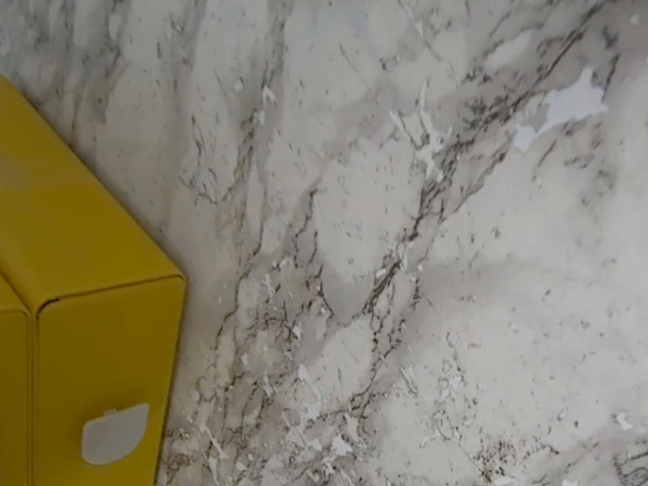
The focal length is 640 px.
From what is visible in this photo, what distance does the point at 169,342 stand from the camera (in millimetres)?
377

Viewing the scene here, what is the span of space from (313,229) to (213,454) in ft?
0.548

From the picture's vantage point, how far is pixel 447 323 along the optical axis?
0.236 meters

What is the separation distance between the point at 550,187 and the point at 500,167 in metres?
0.020

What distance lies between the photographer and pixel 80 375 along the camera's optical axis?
34.7 cm

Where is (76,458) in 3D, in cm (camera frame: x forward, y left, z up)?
(37.5, 13.2, -11.4)

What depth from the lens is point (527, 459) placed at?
0.216 metres

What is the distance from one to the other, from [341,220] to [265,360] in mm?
93

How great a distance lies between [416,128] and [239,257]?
0.421 feet

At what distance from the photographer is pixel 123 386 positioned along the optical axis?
1.217 feet

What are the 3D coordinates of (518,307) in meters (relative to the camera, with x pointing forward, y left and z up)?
(0.211, -0.067, -0.020)

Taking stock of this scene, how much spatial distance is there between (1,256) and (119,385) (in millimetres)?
82

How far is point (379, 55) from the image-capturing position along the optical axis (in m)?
0.244

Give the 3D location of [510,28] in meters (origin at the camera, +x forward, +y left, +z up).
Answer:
(0.201, -0.059, 0.061)

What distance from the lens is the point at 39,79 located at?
452mm

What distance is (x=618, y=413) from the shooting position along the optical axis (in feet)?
0.612

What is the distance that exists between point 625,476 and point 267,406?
195 mm

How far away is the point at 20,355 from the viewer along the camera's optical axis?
0.318 meters
